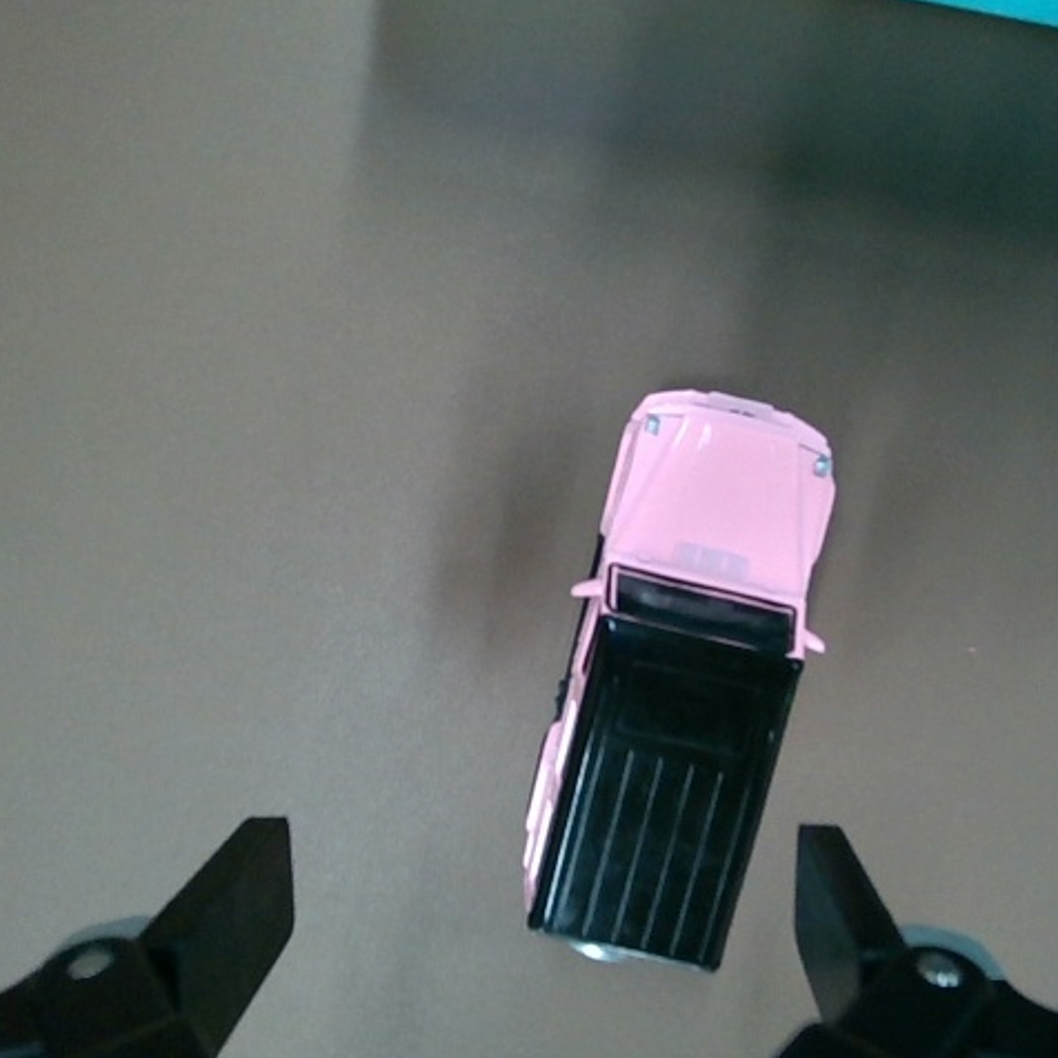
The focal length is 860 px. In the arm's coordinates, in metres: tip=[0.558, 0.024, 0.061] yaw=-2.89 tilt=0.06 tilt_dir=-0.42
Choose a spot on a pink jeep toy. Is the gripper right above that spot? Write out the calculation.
Pink jeep toy: at (694, 641)
Spot straight below the gripper: (558, 810)
Gap right in the picture ≈ 0.029 m
Gap up in the picture ≈ 0.035 m
Picture right, in the arm's axes = (cos(yaw), sin(yaw)) = (cos(-2.89), sin(-2.89)) = (-0.969, -0.249)
Picture up, in the arm's axes = (-sin(yaw), cos(yaw)) = (0.249, -0.969)
Move = gap right × picture right + gap up × picture up = 0.029 × (-0.969, -0.249) + 0.035 × (0.249, -0.969) = (-0.019, -0.041) m
New position = tip + move = (0.558, 0.024) + (-0.019, -0.041) = (0.539, -0.017) m
Length of the move = √((-0.019)² + (-0.041)²) = 0.045 m
Lined up (within 0.02 m)? 0.045 ≥ 0.02, so no
